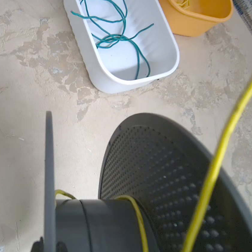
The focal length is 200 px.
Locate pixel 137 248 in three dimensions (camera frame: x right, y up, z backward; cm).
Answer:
(0.6, -6.8, -12.5)

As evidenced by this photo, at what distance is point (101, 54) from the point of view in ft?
1.371

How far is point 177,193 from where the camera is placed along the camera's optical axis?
0.120 metres

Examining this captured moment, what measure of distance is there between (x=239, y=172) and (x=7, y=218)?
1.535 feet

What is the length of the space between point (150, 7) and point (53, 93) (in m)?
0.247

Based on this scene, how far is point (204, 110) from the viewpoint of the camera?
0.519 meters

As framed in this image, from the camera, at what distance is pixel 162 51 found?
17.46 inches

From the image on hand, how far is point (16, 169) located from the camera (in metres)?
0.277

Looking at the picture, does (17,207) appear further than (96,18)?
No

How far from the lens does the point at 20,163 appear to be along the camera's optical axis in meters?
0.282

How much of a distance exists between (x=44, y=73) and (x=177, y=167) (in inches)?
11.94

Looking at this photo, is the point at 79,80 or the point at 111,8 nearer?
the point at 79,80

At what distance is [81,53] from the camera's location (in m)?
0.383

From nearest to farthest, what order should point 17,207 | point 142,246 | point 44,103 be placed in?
1. point 142,246
2. point 17,207
3. point 44,103

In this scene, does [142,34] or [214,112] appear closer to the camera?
[142,34]

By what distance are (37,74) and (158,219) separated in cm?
30.3

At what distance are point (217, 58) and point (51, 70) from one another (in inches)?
15.99

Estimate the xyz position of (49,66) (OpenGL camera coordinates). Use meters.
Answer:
(-0.138, 0.104, -0.354)

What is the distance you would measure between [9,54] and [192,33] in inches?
16.10

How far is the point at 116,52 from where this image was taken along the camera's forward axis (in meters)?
0.438

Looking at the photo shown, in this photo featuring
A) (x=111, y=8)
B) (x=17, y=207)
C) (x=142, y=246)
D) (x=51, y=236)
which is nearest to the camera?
(x=51, y=236)

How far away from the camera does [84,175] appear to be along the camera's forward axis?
13.21 inches

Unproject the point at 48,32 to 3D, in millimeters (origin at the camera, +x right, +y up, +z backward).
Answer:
(-146, 171, -373)
